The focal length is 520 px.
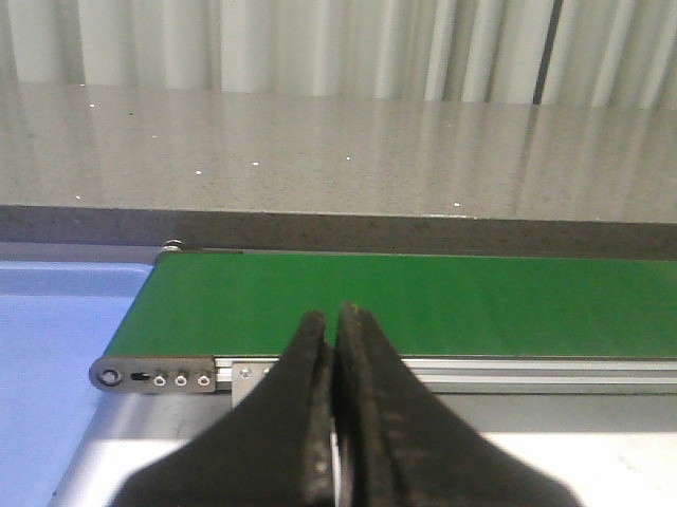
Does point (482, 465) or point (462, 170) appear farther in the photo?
point (462, 170)

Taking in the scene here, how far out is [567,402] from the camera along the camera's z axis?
427 millimetres

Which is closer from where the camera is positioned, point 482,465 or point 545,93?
point 482,465

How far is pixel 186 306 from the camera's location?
0.406 metres

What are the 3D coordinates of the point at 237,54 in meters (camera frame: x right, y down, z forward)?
(-0.208, -0.358, 1.060)

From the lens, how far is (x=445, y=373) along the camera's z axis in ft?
1.216

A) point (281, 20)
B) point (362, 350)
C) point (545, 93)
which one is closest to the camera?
point (362, 350)

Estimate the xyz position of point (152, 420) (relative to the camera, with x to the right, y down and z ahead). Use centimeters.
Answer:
(-13.9, 14.2, 38.9)

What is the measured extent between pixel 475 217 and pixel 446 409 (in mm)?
473

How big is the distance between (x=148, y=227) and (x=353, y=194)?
8.54 inches

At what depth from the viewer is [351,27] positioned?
1074 millimetres

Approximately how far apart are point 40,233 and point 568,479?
1.678ft

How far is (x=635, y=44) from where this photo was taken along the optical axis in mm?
1117

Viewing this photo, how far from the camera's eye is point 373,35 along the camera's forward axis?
1.074 m

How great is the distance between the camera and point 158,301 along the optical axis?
0.411 m

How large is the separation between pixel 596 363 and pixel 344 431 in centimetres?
33.0

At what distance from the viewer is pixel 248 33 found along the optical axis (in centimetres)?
104.1

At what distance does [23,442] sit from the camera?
36.2cm

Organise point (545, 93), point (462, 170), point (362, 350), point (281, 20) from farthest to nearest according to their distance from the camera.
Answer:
point (545, 93) → point (281, 20) → point (462, 170) → point (362, 350)

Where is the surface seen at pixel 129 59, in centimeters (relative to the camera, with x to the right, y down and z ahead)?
(-43.0, -35.0, 107.1)

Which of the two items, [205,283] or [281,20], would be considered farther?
[281,20]

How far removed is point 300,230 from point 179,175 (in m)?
0.177
